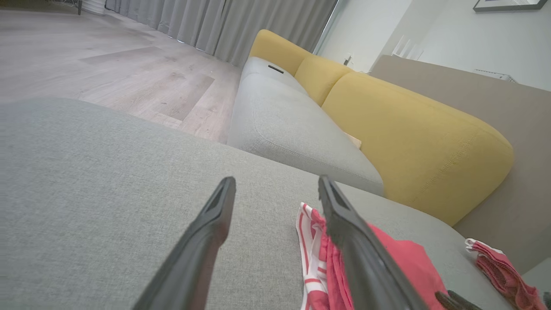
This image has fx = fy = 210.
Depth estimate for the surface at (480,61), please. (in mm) It's 1207mm away.
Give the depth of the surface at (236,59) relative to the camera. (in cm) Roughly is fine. The camera is 339cm from the surface at (236,59).
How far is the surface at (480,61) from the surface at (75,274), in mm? Roughly 1887mm.
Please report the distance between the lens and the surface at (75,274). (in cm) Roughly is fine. The camera is 14cm from the surface at (75,274).
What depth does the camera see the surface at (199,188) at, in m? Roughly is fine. That's 0.26m.
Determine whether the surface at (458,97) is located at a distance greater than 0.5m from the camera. yes
